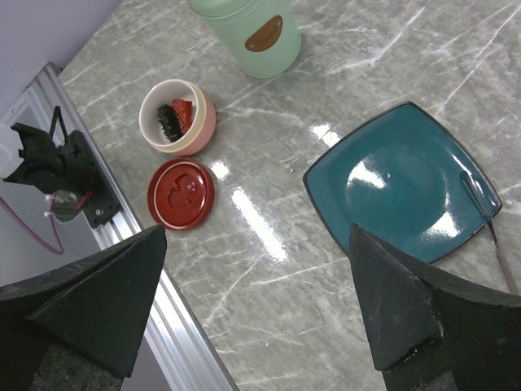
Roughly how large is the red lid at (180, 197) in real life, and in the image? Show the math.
Physical size ~ 11.6 cm
Edge pixels: (180, 158), (180, 230)
Apparent size = 230 - 158 = 72 px
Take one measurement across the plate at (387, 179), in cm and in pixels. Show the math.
Physical size ~ 18.7 cm
Edge pixels: (335, 240), (462, 147)
Apparent size = sqrt((462 - 335)**2 + (240 - 147)**2) = 157 px
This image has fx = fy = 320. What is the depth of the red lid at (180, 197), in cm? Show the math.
Depth = focal length * physical size / apparent size = 320 * 11.6 / 72 = 51.6 cm
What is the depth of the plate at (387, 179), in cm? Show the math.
Depth = focal length * physical size / apparent size = 320 * 18.7 / 157 = 38.1 cm
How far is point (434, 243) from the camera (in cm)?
37.1
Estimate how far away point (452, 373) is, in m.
0.068
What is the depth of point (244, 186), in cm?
48.7
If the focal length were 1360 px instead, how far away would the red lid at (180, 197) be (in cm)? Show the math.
Depth = focal length * physical size / apparent size = 1360 * 11.6 / 72 = 219.1 cm
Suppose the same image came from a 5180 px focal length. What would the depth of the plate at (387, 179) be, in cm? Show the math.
Depth = focal length * physical size / apparent size = 5180 * 18.7 / 157 = 617.0 cm
